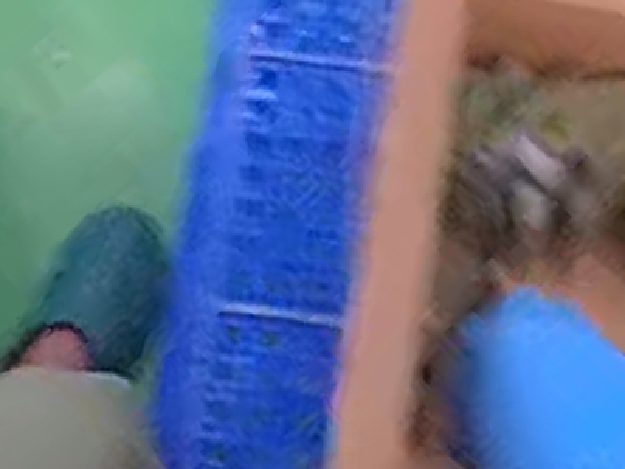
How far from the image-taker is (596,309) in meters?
0.755

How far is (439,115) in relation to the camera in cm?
68.3

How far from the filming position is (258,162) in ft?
2.556

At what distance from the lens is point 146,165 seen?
1508 mm

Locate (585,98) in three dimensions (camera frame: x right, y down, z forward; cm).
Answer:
(15.0, -7.6, 70.6)

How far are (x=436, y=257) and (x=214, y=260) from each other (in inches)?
5.95

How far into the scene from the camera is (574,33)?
68.4 cm

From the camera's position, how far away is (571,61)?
0.695 m

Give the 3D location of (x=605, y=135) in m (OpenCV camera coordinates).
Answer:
(0.162, -0.056, 0.714)

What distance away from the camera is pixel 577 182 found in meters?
0.728

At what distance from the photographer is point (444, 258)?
2.285 feet

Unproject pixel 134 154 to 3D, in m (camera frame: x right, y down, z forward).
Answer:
(-0.221, -0.099, 1.512)

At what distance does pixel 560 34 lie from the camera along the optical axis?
2.247ft

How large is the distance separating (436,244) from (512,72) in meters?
0.102
